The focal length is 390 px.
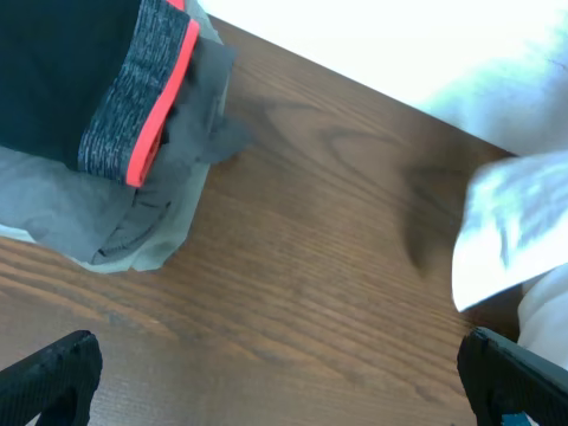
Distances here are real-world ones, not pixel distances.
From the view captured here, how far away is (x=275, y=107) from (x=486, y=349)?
389 mm

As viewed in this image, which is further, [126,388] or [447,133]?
[447,133]

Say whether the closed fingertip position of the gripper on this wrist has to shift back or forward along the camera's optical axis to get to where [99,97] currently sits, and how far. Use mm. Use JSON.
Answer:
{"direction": "forward", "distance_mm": 179}

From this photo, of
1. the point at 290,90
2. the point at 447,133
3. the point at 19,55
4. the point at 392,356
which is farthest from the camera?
the point at 447,133

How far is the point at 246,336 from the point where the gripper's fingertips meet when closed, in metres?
0.267

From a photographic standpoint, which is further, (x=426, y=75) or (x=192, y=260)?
(x=426, y=75)

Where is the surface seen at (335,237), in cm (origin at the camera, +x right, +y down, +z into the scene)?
(5.5, 2.6, 41.2)

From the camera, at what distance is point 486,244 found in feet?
1.124

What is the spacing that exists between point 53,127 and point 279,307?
23.9cm

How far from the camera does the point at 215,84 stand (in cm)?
39.0

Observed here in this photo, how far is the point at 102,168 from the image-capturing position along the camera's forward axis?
0.879 feet

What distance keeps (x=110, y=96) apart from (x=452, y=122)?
43.8 cm

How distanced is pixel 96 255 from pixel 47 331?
0.254 feet

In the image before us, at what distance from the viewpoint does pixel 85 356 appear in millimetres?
88

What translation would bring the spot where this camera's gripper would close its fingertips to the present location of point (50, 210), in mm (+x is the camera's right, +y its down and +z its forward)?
(-162, -36, 170)

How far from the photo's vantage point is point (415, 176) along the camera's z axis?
1.570 ft

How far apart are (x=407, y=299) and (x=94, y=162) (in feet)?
1.095

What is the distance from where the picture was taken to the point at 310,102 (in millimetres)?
459

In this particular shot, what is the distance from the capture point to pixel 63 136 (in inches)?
10.27

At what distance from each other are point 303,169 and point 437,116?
8.92 inches

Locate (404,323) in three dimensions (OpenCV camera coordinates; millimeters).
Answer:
(127, 117, 407)

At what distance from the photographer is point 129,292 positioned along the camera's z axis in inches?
12.84

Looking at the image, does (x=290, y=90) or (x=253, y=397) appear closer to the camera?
(x=253, y=397)

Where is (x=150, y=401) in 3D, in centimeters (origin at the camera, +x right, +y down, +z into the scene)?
(-10.7, 15.2, 30.6)

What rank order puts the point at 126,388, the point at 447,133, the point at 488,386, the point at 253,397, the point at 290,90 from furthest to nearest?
1. the point at 447,133
2. the point at 290,90
3. the point at 253,397
4. the point at 126,388
5. the point at 488,386

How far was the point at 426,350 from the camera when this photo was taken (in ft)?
1.333

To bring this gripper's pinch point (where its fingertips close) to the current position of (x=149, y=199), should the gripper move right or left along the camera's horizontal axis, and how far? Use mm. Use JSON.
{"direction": "left", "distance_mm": 108}
